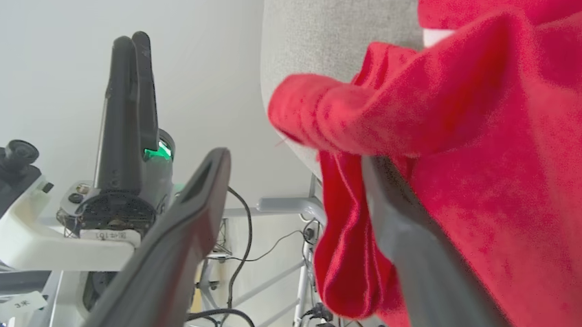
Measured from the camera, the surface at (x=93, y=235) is 19 cm away.
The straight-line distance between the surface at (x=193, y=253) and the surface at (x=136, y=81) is 15 cm.
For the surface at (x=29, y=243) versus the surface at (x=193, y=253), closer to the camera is the surface at (x=193, y=253).
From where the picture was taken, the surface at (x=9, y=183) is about 21 cm away.
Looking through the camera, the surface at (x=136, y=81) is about 19 cm away.
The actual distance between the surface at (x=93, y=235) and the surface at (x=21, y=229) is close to 4 cm.
